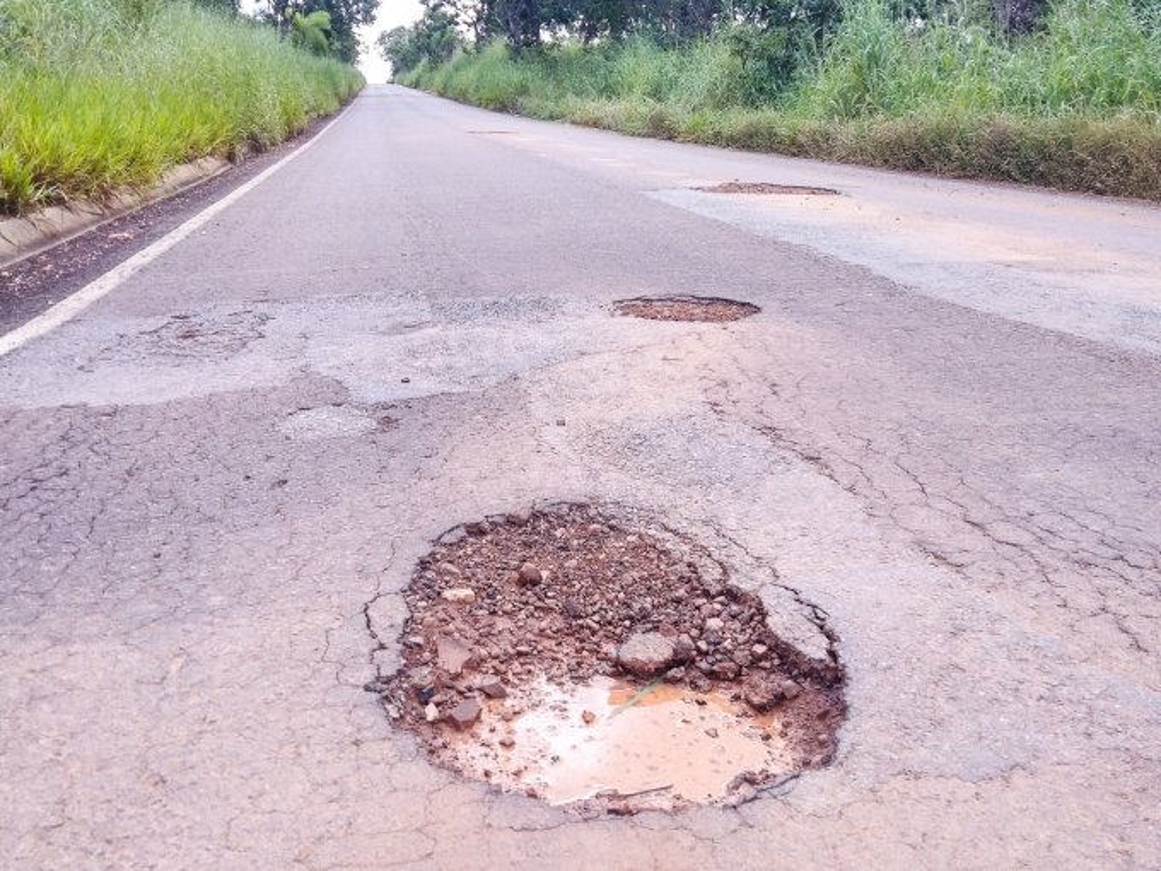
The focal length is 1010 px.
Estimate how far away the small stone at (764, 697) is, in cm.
196.2
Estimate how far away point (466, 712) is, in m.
1.871
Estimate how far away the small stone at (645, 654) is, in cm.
206.8
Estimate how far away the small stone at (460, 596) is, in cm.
227.9
